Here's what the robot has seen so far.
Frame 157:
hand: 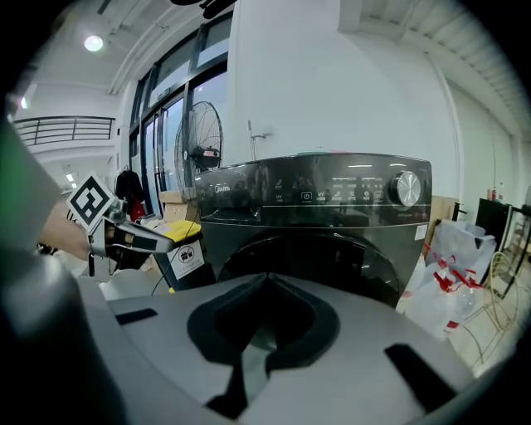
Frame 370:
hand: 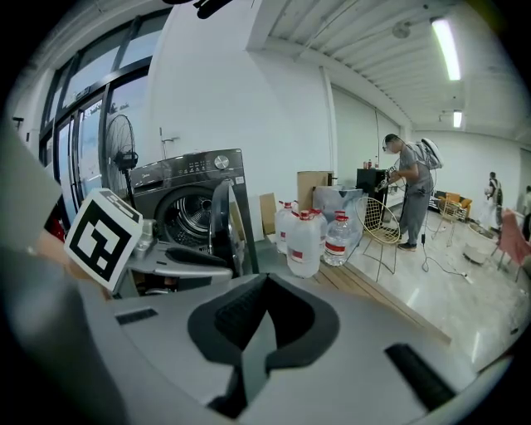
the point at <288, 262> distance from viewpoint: 1.04 m.
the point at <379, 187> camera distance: 1.62 m.
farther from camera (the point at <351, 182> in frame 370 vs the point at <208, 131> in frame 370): The point at <351, 182> in frame 370.
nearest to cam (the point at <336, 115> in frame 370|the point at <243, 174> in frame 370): The point at <243, 174> in frame 370.
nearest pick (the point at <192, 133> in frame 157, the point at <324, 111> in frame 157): The point at <324, 111> in frame 157.
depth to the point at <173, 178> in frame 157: 1.82 m.
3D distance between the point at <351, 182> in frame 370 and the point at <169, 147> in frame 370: 2.86 m.
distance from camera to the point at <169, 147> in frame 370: 1.02 m.
